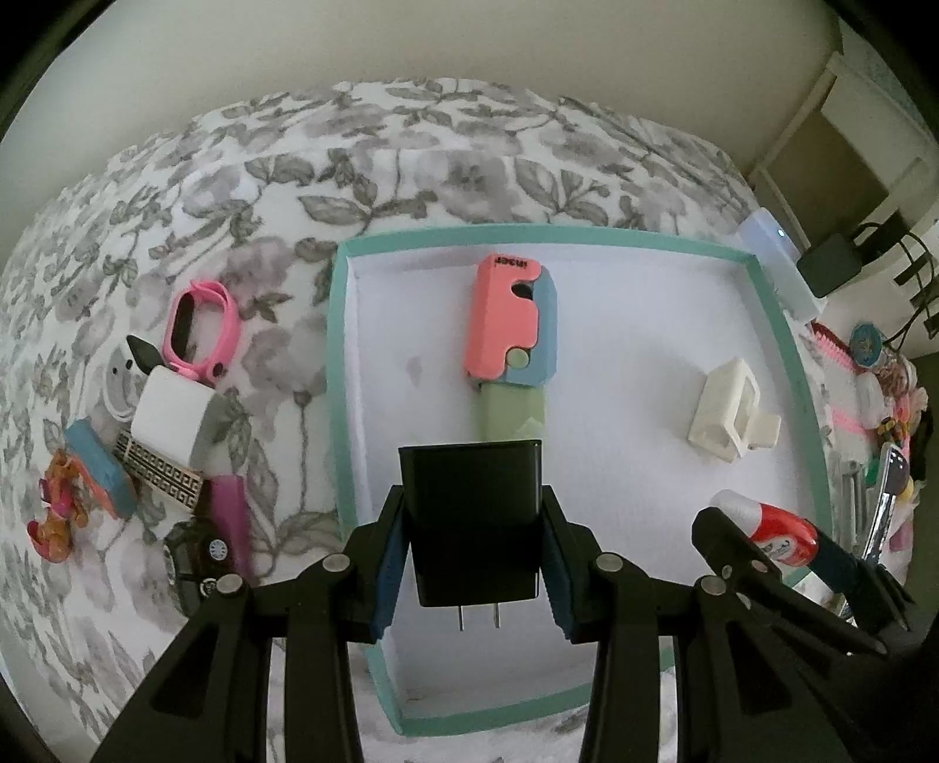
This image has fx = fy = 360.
Does a 9 centimeters opening suffice to grasp the black plug adapter seen at (470, 499) across its width? Return JSON.
Answer:
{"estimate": true}
Figure out whether the black plug adapter seen at (470, 499) or the tray seen at (653, 311) is nearer the camera. Return JSON.
Answer:
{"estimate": "black plug adapter"}
